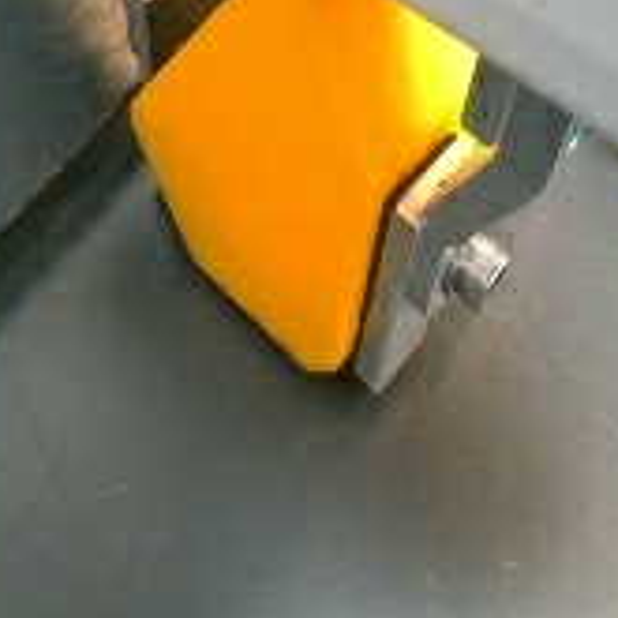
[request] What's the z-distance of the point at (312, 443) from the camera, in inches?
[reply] Somewhere near 5.2in.
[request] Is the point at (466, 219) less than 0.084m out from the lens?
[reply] no
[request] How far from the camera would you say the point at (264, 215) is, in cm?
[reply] About 12.6cm.
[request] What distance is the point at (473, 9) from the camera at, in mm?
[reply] Roughly 71mm.
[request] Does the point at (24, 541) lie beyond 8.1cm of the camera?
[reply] yes
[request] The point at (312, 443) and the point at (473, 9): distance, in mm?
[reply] I get 81mm.
